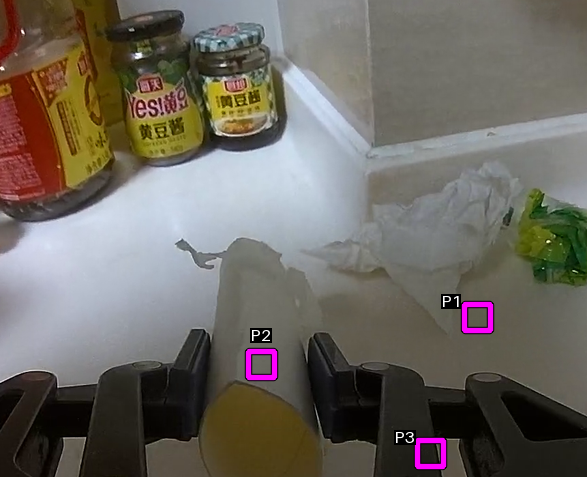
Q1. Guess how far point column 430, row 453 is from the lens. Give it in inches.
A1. 2.7 in.

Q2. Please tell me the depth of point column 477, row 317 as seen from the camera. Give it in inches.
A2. 10.1 in.

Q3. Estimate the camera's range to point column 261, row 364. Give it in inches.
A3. 4.6 in.

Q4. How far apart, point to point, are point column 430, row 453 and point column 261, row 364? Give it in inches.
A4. 2.2 in.

